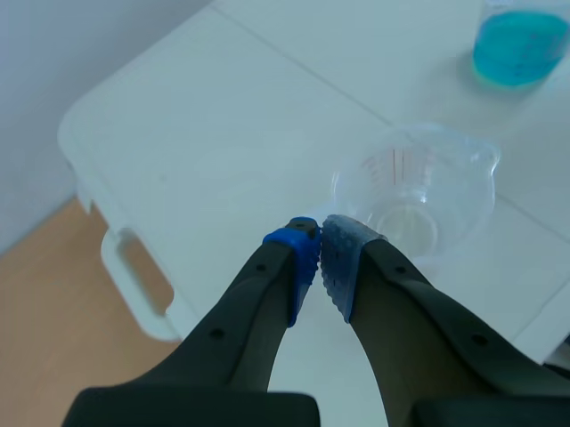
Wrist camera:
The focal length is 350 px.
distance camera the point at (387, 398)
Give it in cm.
8.6
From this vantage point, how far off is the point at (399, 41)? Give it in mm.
381
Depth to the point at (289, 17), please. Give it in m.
0.435
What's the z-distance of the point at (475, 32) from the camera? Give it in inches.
14.3
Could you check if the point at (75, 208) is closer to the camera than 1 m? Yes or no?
Yes.
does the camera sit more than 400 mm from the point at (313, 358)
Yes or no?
No.
